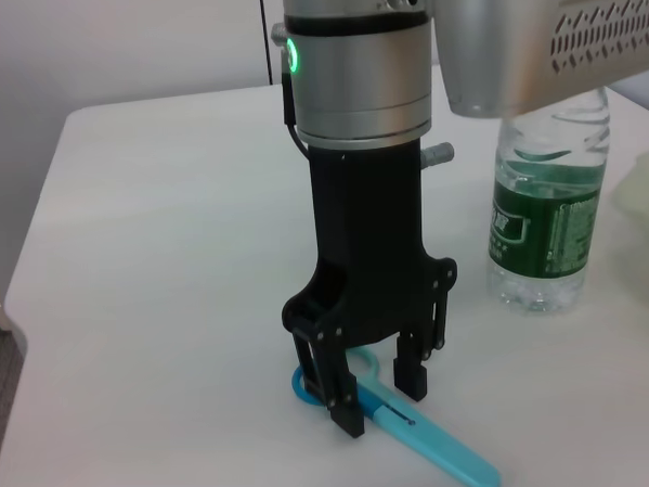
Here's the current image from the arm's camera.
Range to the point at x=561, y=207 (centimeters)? ~36.3 cm
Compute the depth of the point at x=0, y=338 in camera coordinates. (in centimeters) ~153.4 cm
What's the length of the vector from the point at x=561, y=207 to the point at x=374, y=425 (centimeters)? ~15.7 cm
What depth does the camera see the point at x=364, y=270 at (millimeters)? ~280 mm
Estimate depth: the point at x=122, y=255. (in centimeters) ~49.3 cm
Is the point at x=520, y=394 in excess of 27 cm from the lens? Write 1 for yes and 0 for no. 1
